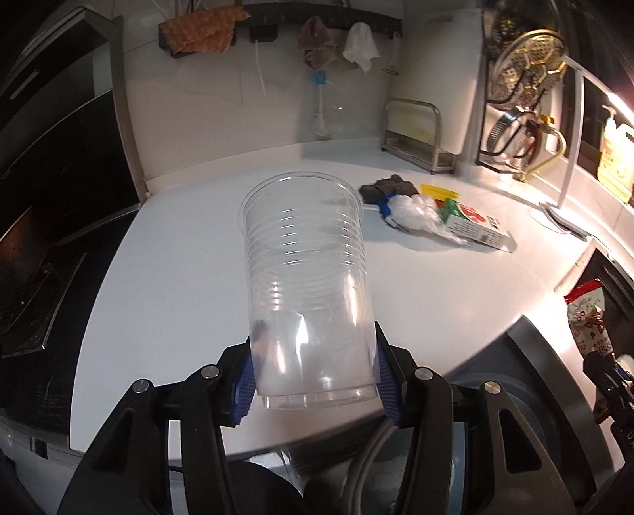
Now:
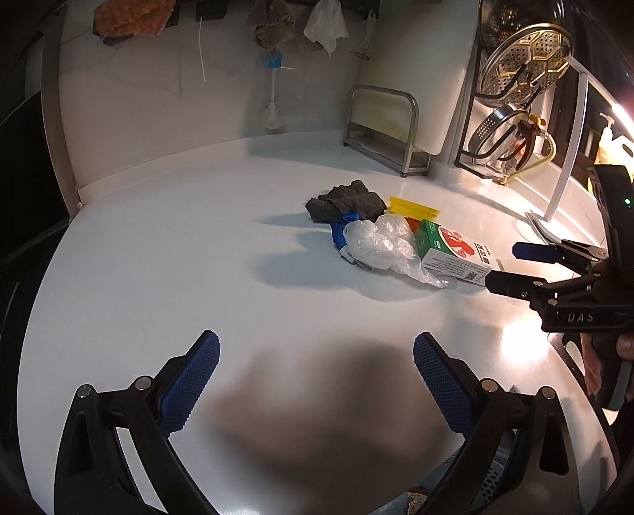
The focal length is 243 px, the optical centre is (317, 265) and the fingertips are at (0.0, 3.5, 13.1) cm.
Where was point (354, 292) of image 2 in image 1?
[397, 245]
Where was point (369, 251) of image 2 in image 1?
[406, 214]
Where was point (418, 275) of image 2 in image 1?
[443, 233]
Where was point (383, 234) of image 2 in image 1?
[416, 204]
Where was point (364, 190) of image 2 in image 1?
[401, 180]
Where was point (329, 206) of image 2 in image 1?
[376, 191]
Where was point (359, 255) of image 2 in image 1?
[400, 218]
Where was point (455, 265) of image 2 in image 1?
[470, 228]
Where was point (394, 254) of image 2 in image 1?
[424, 217]
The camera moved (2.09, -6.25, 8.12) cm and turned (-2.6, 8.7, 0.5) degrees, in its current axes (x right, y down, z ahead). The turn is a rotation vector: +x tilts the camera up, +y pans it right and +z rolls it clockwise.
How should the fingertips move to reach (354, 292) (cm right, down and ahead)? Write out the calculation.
In image 1: (397, 245)
Lens distortion: small
With the camera's turn undone = (397, 245) rotated by (2.6, -8.7, -0.5) degrees = (358, 234)
Disparity in y = 234 − 292 = -58 px
Pixels from centre = 234 − 265 = -31 px
Depth = (focal length × move down − pixels from centre × move ahead) / disparity = (243 × (-6.25) − (-31) × 8.12) / (-58) = (-1518.75 − (-251.72)) / (-58) = -1267.03 / (-58) = 21.8 cm
Right of the camera = (x − centre x) × depth / focal length = (354 − 317) × 21.8 / 243 = 3.3 cm
Down from the camera = (y − centre y) × depth / focal length = (292 − 265) × 21.8 / 243 = 2.4 cm
From the fingertips = (right, down, depth) − fingertips = (3.3, 2.4, 21.8) − (0.0, 3.5, 13.1) = (3.3, -1.1, 8.7) cm
If I closed now, would that point be between the fingertips? no
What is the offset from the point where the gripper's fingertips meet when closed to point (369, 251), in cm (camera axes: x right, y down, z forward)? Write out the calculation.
In image 1: (406, 214)
Lens distortion: too large to triangulate
Depth by eye ≈ 20.7 cm
Right of the camera = (x − centre x) × depth / focal length = (369 − 317) × 20.7 / 243 = 4.4 cm
Down from the camera = (y − centre y) × depth / focal length = (251 − 265) × 20.7 / 243 = -1.2 cm
From the fingertips = (right, down, depth) − fingertips = (4.4, -1.2, 20.7) − (0.0, 3.5, 13.1) = (4.4, -4.7, 7.6) cm
If I closed now, would that point be between the fingertips? no
